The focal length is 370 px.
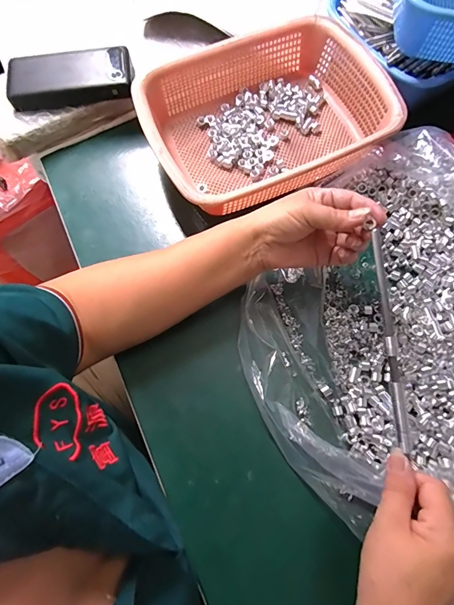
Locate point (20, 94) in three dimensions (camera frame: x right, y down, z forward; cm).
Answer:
(-25.8, -26.1, 45.8)

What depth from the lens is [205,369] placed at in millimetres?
417

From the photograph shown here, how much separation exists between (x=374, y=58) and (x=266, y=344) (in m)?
0.374

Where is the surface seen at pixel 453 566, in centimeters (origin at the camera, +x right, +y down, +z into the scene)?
(16.1, 18.7, 26.6)

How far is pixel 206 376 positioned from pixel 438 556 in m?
0.249

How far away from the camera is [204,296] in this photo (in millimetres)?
382

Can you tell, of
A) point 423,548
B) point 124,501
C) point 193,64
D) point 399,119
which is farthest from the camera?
point 193,64

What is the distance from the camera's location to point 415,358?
397 millimetres

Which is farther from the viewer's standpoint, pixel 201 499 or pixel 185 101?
pixel 185 101

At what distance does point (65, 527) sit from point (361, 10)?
629mm

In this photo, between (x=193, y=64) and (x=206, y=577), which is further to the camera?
(x=193, y=64)

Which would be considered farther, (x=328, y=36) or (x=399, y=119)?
(x=328, y=36)

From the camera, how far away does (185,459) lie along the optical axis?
0.392 metres

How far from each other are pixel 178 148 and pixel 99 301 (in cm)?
25.4

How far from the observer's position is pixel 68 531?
19.4 centimetres

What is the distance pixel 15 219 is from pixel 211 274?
64.2cm

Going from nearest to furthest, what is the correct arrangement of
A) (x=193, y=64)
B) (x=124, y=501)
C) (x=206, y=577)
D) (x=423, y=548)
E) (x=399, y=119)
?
(x=124, y=501), (x=423, y=548), (x=206, y=577), (x=399, y=119), (x=193, y=64)

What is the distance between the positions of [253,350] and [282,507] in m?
0.158

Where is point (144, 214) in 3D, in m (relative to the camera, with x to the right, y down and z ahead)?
(-0.106, -0.114, 0.474)

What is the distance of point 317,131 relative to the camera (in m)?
0.494

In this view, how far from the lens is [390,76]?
1.399ft

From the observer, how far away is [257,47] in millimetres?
470

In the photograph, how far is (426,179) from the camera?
43.7 cm
